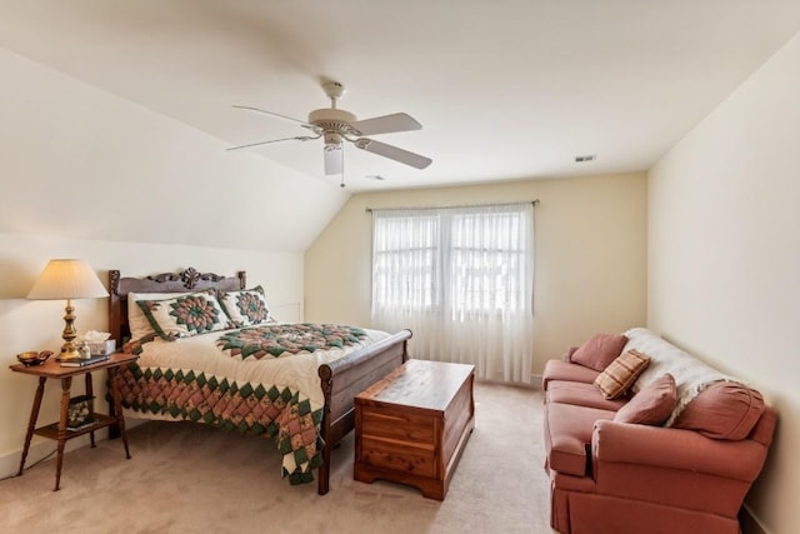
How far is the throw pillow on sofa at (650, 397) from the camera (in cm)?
213.6
